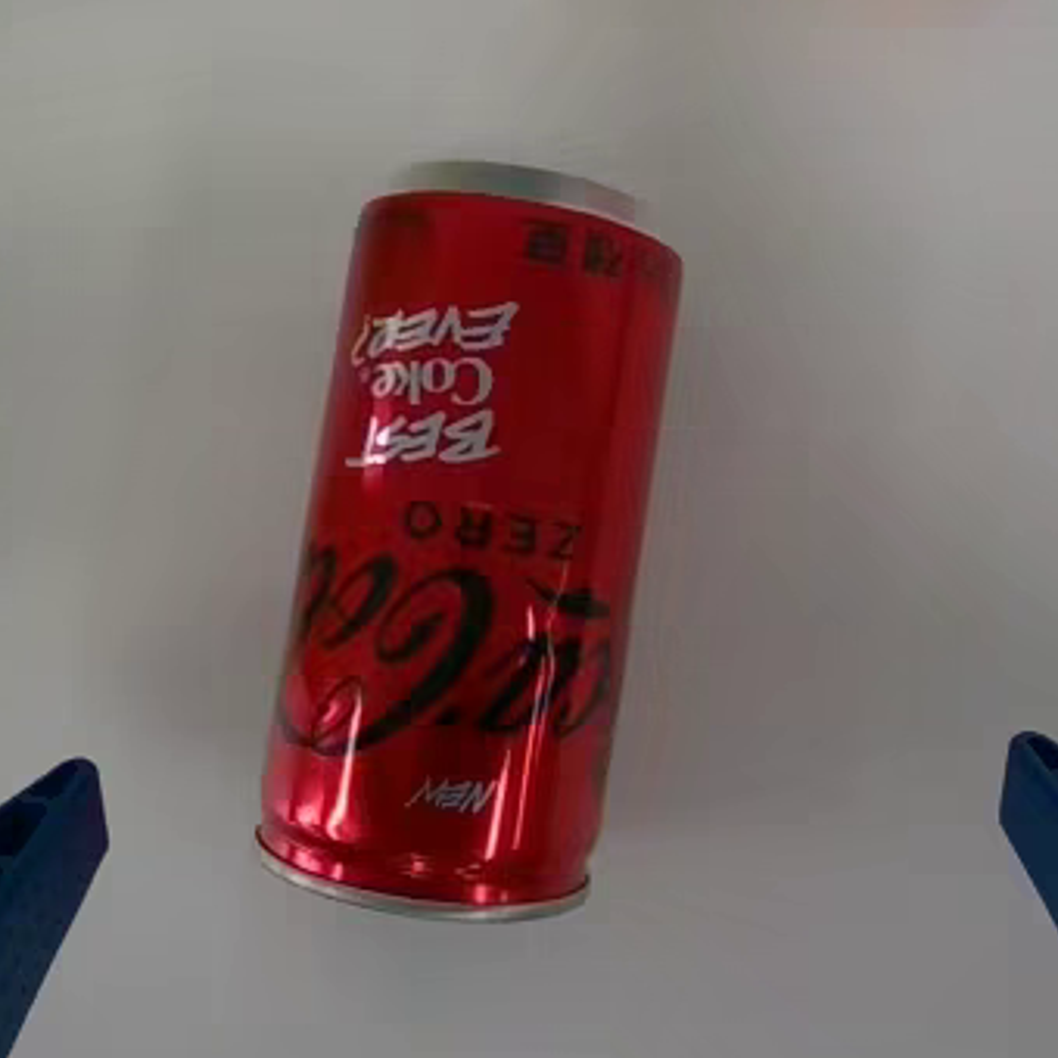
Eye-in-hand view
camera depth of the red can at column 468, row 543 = 16.8 cm.
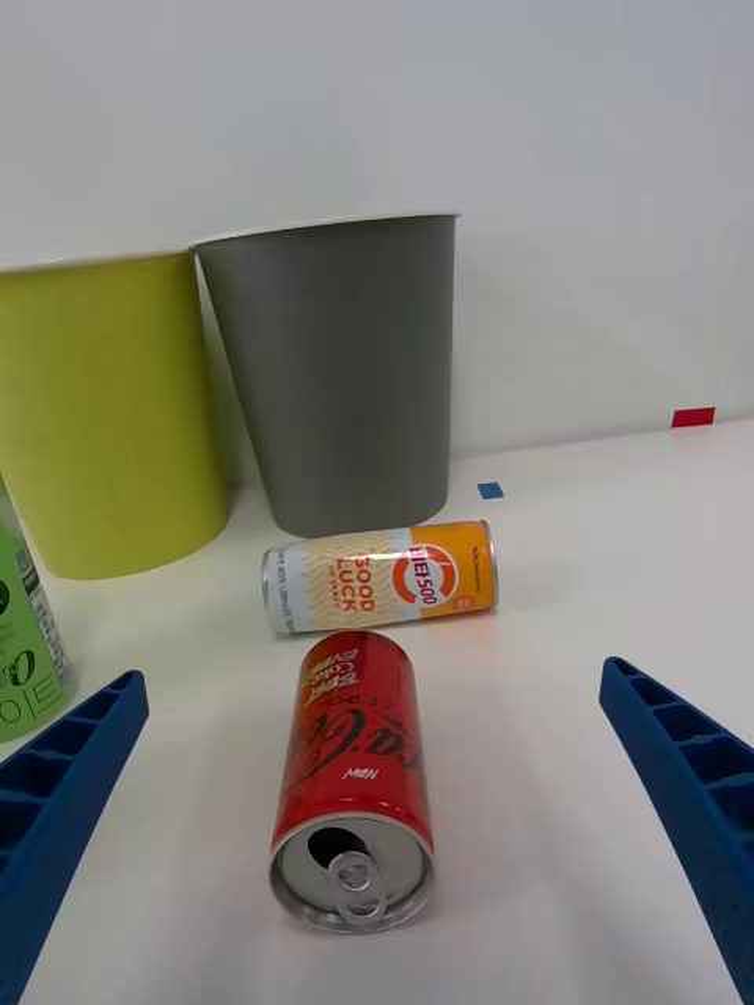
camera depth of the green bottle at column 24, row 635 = 30.6 cm.
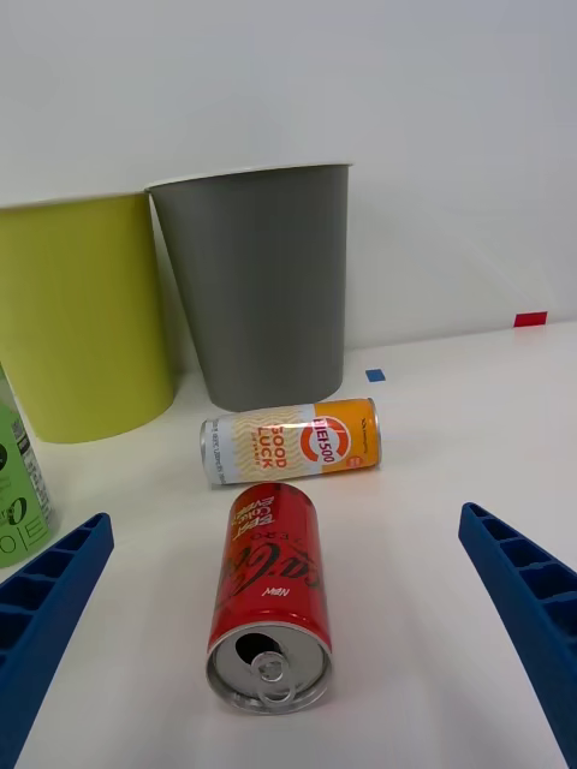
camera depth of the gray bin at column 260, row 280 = 42.9 cm.
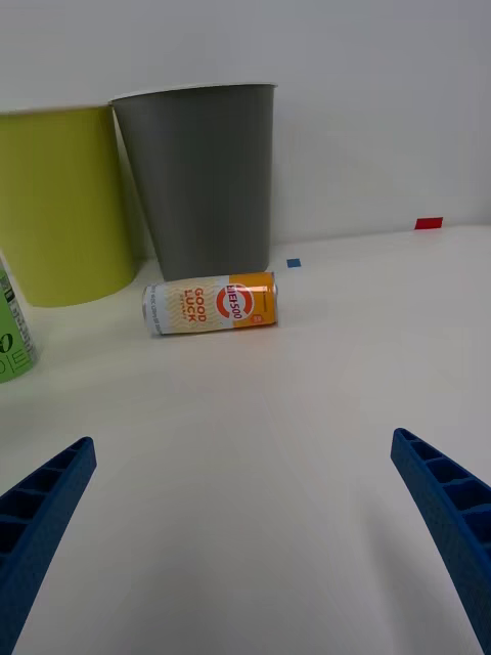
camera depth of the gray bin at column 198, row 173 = 45.7 cm.
